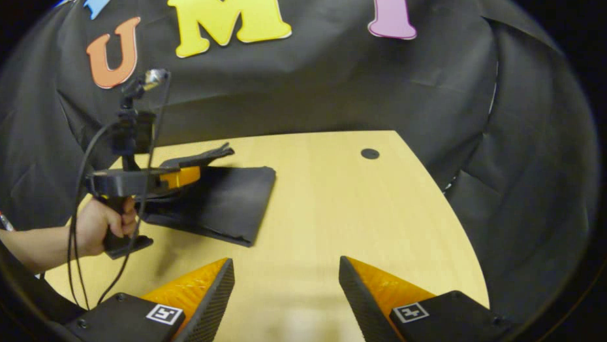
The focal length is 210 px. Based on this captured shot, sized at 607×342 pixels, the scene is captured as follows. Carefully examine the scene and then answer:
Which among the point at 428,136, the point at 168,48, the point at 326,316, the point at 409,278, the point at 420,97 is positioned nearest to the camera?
the point at 326,316

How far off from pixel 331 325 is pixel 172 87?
0.775 meters

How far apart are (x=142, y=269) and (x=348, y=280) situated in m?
0.422

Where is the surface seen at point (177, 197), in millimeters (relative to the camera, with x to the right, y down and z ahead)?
(-298, 71, 427)

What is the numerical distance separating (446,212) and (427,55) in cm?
51.8

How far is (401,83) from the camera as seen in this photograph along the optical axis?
54.8 centimetres

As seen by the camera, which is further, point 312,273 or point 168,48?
point 168,48

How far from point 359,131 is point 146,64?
0.767m

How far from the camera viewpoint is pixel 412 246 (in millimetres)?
316

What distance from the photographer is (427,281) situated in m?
0.251

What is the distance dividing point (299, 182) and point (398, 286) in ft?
1.326

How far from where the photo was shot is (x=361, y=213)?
39.8cm

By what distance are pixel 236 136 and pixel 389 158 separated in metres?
0.500

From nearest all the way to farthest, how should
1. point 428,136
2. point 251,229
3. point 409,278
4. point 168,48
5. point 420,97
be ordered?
point 409,278
point 251,229
point 168,48
point 420,97
point 428,136

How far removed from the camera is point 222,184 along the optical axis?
466 millimetres

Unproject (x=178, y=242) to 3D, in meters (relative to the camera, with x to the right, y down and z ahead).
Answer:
(-0.257, 0.168, 0.355)

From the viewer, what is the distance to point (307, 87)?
1.839ft

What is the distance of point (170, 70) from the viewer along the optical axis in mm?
478

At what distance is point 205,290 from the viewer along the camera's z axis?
0.303ft

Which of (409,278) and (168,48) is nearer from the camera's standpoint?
(409,278)

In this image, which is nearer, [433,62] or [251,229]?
[251,229]

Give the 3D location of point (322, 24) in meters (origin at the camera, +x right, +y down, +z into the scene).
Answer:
(0.062, -0.440, 0.424)

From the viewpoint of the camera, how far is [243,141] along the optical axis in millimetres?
675
